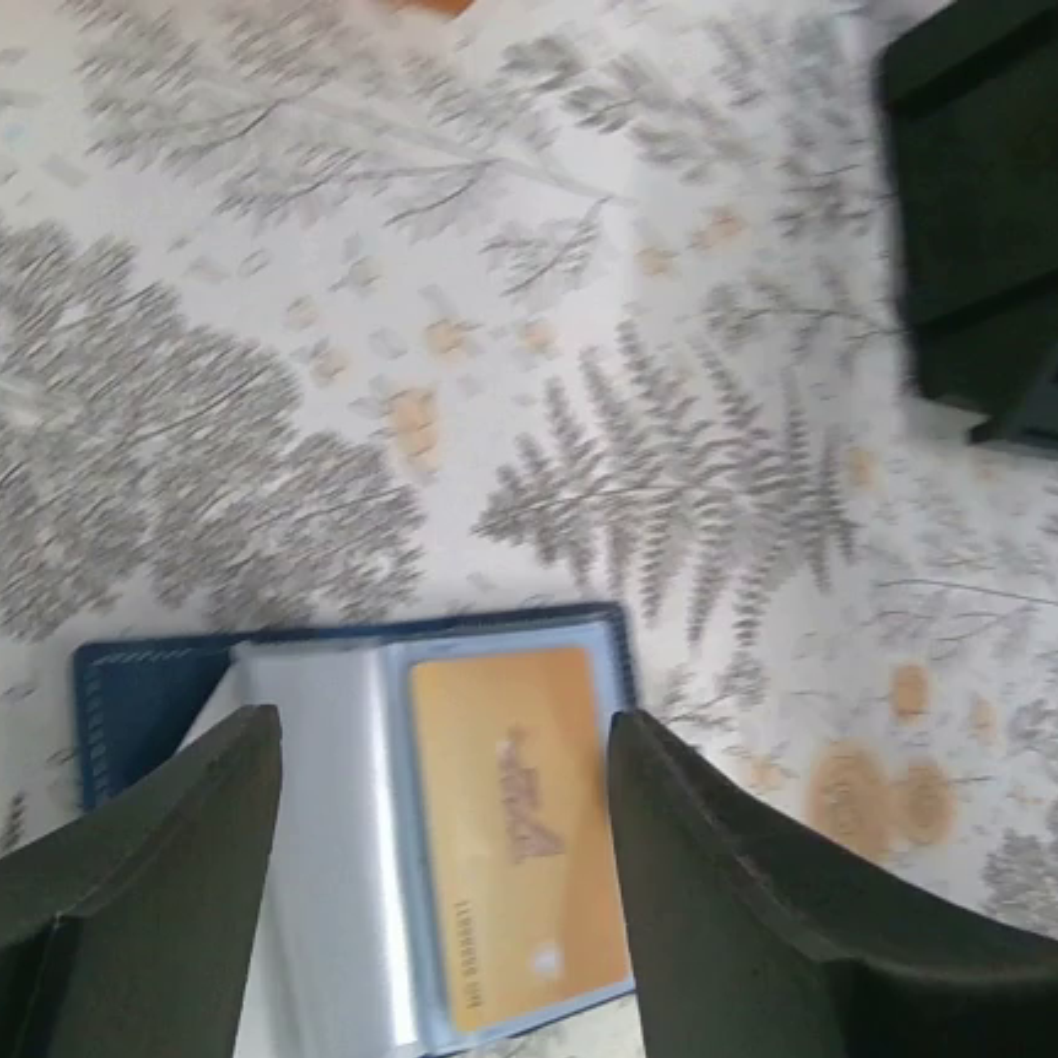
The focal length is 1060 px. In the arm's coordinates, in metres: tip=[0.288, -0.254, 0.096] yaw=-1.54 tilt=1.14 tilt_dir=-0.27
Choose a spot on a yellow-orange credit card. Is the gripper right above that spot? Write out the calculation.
Yellow-orange credit card: at (504, 705)
Spot straight below the gripper: (211, 752)
Error right in the image ~ 0.069 m
Error up in the image ~ 0.013 m
Image right, in the arm's axes = (cos(yaw), sin(yaw)) = (cos(-1.54), sin(-1.54)) = (0.031, -1.000)
Image up, in the arm's axes = (-sin(yaw), cos(yaw)) = (1.000, 0.031)
Move = error right * image right + error up * image up = 0.069 * (0.031, -1.000) + 0.013 * (1.000, 0.031) = (0.015, -0.069) m
Goal = tip + move = (0.288, -0.254) + (0.015, -0.069) = (0.303, -0.323) m
Length of the move = sqrt(0.015**2 + (-0.069)**2) = 0.071 m
Lined up (within 0.02 m)? 0.071 >= 0.02, so no
